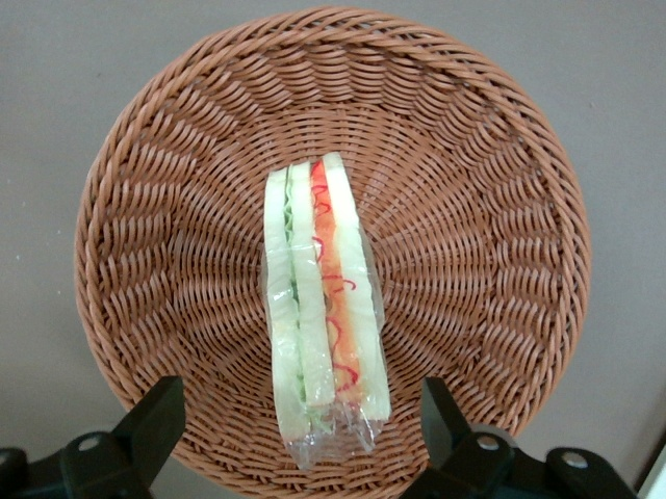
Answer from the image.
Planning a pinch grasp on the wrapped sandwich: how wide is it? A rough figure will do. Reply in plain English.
The estimated width of the wrapped sandwich is 5 cm.
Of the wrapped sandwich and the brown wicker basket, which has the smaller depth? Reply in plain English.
Of the brown wicker basket and the wrapped sandwich, the one nearer the lens is the wrapped sandwich.
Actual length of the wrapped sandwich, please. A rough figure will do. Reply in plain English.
The estimated length of the wrapped sandwich is 15 cm.
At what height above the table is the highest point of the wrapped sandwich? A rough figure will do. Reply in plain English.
The top of the wrapped sandwich is 13 cm above the table.
